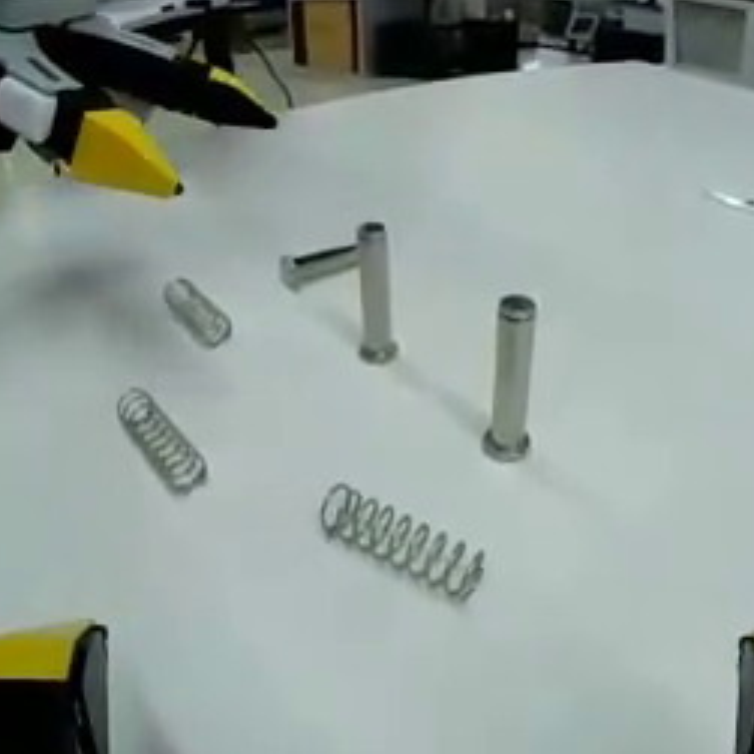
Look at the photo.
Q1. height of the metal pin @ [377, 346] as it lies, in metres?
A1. 0.056

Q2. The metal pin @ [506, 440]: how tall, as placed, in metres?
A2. 0.058

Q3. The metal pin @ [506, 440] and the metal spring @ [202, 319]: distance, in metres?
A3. 0.167

